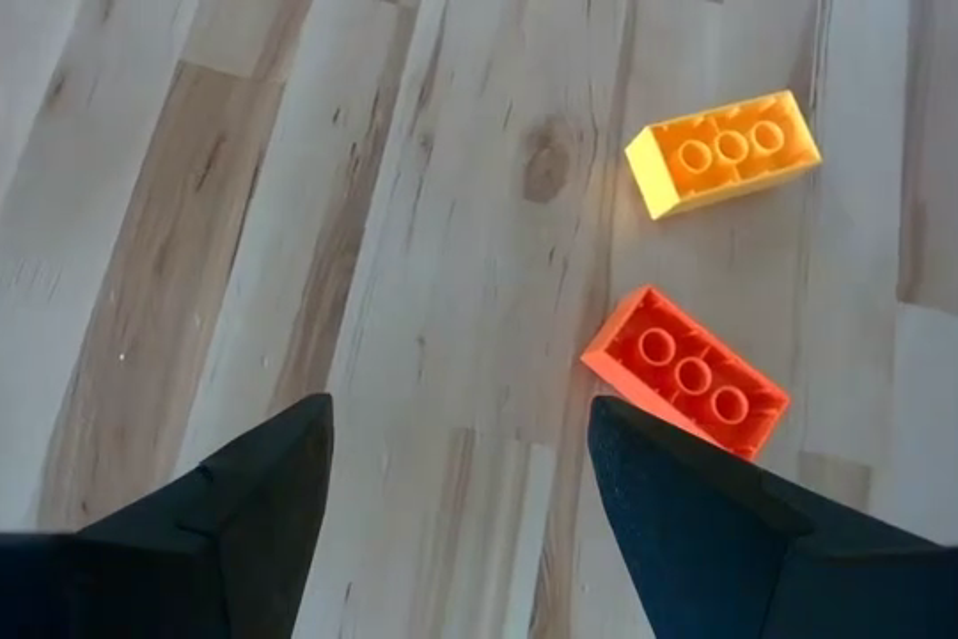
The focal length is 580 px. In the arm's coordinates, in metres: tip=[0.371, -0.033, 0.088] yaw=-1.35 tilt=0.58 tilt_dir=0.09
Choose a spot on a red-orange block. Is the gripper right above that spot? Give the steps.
Red-orange block: pixel (657, 355)
Where the gripper would land: (425, 441)
Offset right in the picture ≈ 0.081 m
Offset up in the picture ≈ 0.029 m
Picture right, in the arm's axes = (cos(yaw), sin(yaw)) = (cos(-1.35), sin(-1.35)) = (0.219, -0.976)
Picture up, in the arm's axes = (-sin(yaw), cos(yaw)) = (0.976, 0.219)
Move = offset right * picture right + offset up * picture up = 0.081 * (0.219, -0.976) + 0.029 * (0.976, 0.219) = (0.046, -0.073) m
Goal = tip + move = (0.371, -0.033) + (0.046, -0.073) = (0.417, -0.106) m
Length of the move = sqrt(0.046^2 + (-0.073)^2) = 0.086 m
Lined up (within 0.02 m)? 0.086 >= 0.02, so no
